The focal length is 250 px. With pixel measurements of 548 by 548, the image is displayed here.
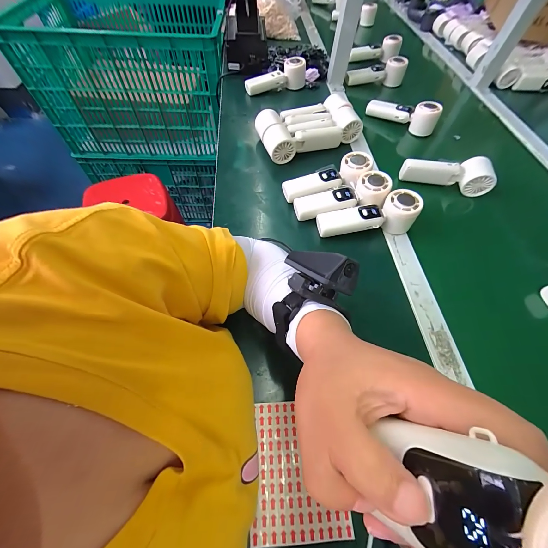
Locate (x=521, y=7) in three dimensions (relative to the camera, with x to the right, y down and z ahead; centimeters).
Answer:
(59.1, -63.7, 60.0)

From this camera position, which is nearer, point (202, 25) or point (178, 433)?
point (178, 433)

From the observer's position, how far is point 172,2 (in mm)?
984

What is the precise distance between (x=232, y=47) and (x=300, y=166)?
484 mm

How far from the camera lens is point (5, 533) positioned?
0.380ft

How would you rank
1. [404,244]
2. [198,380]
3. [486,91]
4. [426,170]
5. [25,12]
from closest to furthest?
1. [198,380]
2. [404,244]
3. [426,170]
4. [486,91]
5. [25,12]

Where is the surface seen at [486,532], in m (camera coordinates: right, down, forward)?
(0.063, 0.076, 0.074)

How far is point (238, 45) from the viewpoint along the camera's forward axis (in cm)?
68.8

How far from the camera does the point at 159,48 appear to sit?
78.8cm

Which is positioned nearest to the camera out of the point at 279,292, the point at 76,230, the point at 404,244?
the point at 76,230

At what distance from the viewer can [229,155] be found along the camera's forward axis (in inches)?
21.04

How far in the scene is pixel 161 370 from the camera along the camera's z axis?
185 mm

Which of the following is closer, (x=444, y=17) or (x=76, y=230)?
(x=76, y=230)

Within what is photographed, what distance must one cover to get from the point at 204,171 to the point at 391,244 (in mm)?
969

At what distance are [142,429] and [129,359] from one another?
46mm

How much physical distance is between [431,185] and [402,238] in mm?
180

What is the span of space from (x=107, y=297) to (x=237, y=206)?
0.34m

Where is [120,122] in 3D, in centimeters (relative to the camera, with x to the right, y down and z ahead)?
(-58.1, -57.4, 94.9)

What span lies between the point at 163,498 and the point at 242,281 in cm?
18.3

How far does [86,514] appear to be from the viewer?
13.8 centimetres

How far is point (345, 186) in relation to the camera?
1.478 ft

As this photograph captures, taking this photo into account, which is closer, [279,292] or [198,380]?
[198,380]

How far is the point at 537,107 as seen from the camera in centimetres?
77.0
